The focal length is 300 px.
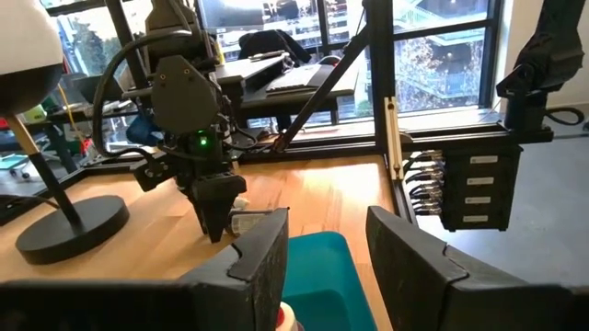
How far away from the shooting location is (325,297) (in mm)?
297

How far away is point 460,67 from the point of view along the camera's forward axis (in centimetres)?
303.6

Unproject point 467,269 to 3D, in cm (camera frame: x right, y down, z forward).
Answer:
(3.5, 2.1, 6.1)

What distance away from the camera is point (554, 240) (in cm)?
142.3

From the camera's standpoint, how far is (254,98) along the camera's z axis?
3.065 feet

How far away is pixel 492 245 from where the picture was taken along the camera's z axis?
4.783ft

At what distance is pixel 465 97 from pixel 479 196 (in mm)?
3051

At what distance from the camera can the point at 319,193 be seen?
491 millimetres

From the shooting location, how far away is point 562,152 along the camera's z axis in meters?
2.189

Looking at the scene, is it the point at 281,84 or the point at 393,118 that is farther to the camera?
the point at 281,84

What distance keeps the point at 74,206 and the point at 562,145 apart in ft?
9.912

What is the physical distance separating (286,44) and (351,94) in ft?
7.173

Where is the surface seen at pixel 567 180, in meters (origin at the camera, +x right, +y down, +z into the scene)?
(1.701, 0.079, 1.856)

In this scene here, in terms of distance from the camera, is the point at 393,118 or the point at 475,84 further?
the point at 475,84

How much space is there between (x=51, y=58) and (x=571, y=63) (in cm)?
76.2

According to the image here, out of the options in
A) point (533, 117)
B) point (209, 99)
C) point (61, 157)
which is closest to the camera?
point (209, 99)

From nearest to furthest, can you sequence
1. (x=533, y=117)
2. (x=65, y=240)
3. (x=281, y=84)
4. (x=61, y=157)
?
(x=65, y=240) < (x=533, y=117) < (x=281, y=84) < (x=61, y=157)

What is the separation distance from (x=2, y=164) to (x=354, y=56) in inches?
187.82

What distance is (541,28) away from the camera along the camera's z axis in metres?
0.471

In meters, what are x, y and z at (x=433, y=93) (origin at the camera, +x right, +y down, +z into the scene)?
(1.473, -0.807, 3.193)

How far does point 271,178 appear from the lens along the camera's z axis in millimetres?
567

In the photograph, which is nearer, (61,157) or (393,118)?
(393,118)

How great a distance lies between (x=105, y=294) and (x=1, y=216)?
2.552 ft
